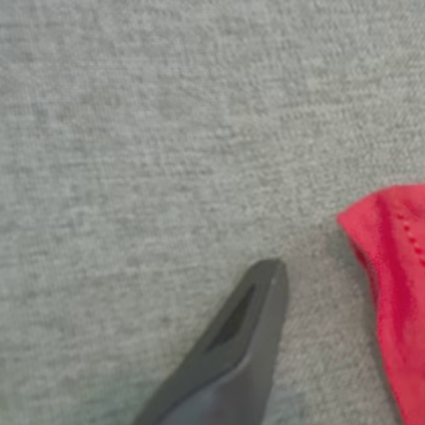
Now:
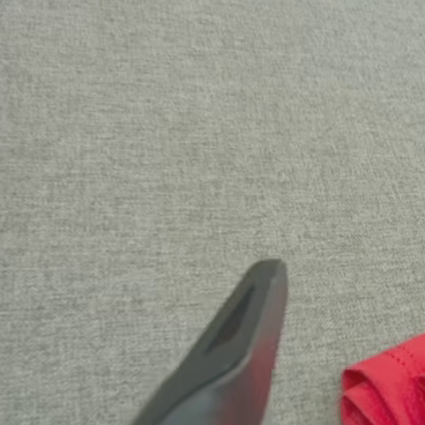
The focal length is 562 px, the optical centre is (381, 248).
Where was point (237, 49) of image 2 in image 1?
[319, 96]
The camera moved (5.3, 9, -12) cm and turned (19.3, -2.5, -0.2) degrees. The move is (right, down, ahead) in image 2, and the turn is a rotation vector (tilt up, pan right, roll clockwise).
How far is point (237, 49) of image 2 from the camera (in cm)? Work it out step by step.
In image 1: (319, 96)
Lens distortion: small
Without the rotation = (319, 96) rotated by (-19.3, 2.5, 0.2) degrees = (346, 289)
Disparity in y = 289 - 49 = 240 px
Pixels from centre = 289 - 248 = 41 px
Depth = (focal length * move down - pixels from centre * move ahead) / disparity = (562 * 9 - 41 * (-12)) / 240 = (5058 - (-492)) / 240 = 5550 / 240 = 23.1 cm
